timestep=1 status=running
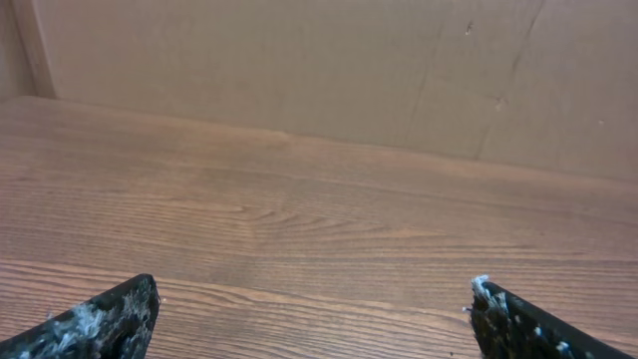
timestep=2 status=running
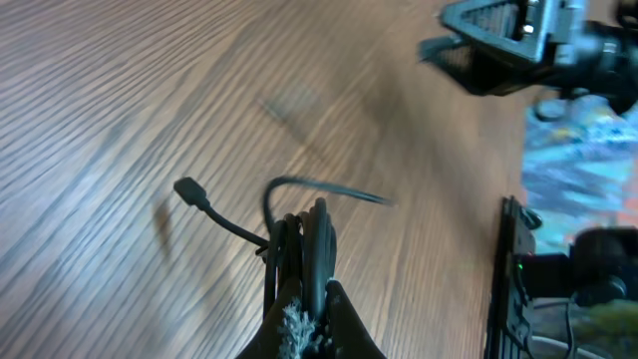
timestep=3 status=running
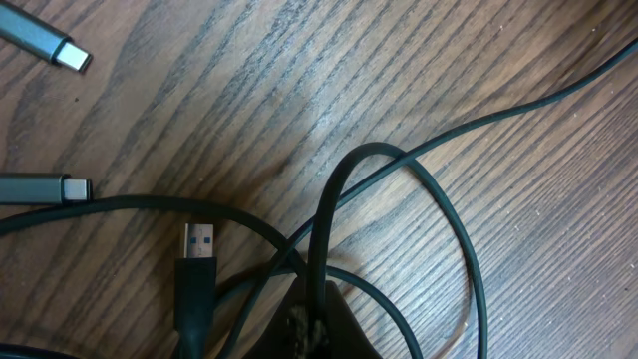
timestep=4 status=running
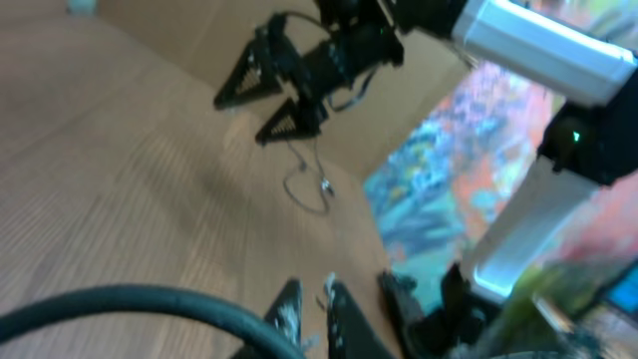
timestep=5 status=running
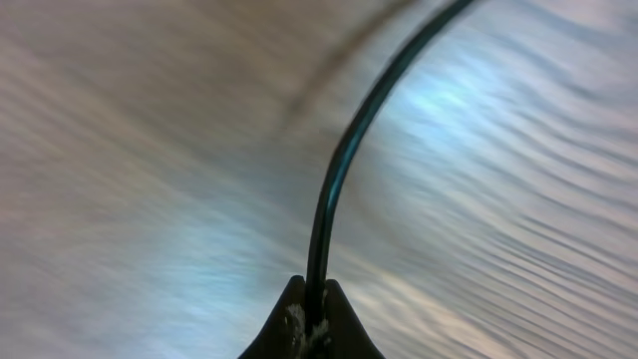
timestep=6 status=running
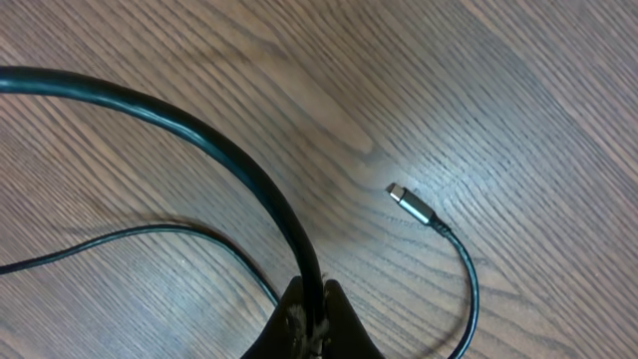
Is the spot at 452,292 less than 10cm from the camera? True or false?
false
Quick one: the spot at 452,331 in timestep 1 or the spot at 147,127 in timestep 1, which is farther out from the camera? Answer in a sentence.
As for the spot at 147,127 in timestep 1 and the spot at 452,331 in timestep 1, the farther away is the spot at 147,127 in timestep 1.
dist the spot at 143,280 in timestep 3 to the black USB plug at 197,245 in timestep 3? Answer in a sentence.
The segment joining the spot at 143,280 in timestep 3 and the black USB plug at 197,245 in timestep 3 has a length of 2.8cm.
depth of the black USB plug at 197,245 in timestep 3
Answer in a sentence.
Looking through the camera, the black USB plug at 197,245 in timestep 3 is about 12.6cm away.
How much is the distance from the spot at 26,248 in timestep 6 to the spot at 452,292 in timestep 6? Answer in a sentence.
The estimated distance from the spot at 452,292 in timestep 6 to the spot at 26,248 in timestep 6 is 29.4cm.
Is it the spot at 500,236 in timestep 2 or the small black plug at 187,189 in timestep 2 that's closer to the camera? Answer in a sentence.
Measured from the camera, the closer of the spot at 500,236 in timestep 2 and the small black plug at 187,189 in timestep 2 is the small black plug at 187,189 in timestep 2.
